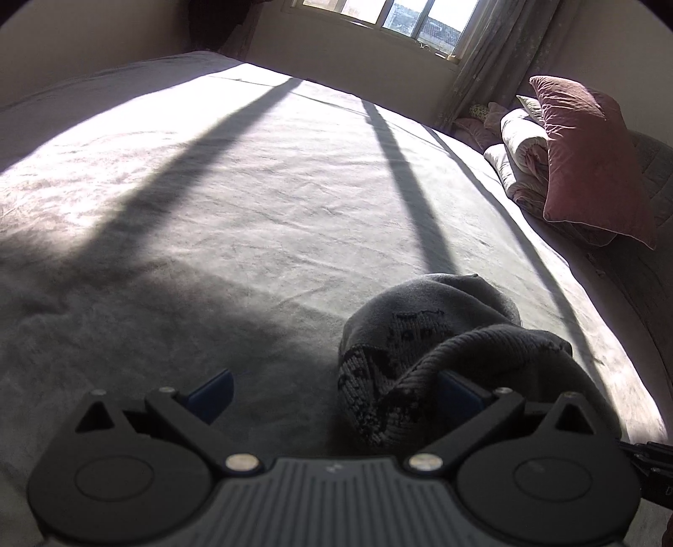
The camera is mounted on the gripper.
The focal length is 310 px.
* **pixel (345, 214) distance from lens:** 38 centimetres
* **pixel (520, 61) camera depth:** 148 centimetres
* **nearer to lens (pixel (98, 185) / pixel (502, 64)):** pixel (98, 185)
